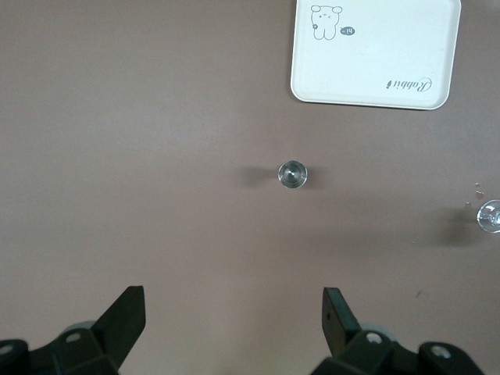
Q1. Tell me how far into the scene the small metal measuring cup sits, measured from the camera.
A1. The small metal measuring cup sits about 61.6 cm away.

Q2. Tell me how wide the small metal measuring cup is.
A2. 5.9 cm wide.

